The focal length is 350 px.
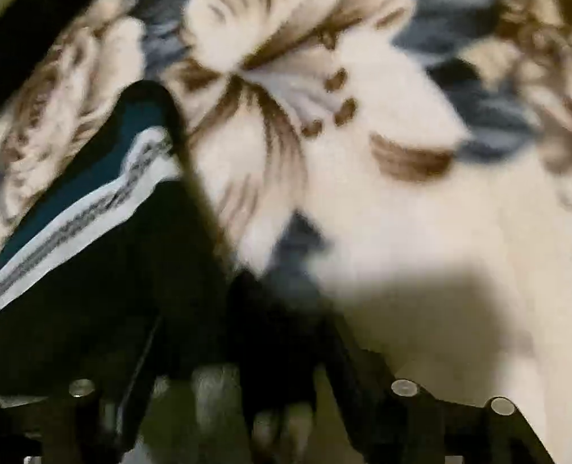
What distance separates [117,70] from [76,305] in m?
0.152

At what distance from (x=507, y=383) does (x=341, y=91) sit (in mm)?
141

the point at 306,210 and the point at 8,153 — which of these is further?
the point at 8,153

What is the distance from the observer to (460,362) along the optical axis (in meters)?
0.120

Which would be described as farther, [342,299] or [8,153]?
[8,153]

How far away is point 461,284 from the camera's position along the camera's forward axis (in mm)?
122

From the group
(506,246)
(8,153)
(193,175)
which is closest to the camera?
(506,246)

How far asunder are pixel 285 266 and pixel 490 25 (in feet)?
0.468

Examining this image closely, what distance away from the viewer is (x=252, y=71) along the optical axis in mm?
156

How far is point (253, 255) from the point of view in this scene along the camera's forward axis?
0.154 m

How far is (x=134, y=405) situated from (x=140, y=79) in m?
0.182

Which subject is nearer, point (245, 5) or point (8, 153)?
point (245, 5)

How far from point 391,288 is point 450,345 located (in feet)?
0.111

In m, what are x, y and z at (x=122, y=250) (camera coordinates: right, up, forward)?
(-0.084, -0.010, 0.168)

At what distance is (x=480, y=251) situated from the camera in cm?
12.0

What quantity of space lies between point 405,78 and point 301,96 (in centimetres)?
4.7

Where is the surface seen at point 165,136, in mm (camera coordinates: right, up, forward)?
(-60, 49, 167)

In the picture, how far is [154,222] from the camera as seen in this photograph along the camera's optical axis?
0.537 feet

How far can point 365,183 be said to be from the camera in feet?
0.450

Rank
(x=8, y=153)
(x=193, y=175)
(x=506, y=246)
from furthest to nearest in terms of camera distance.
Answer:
1. (x=8, y=153)
2. (x=193, y=175)
3. (x=506, y=246)

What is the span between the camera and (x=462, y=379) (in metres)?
0.119

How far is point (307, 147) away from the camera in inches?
5.76

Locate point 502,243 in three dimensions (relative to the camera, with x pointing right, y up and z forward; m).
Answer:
(0.084, -0.005, 0.117)
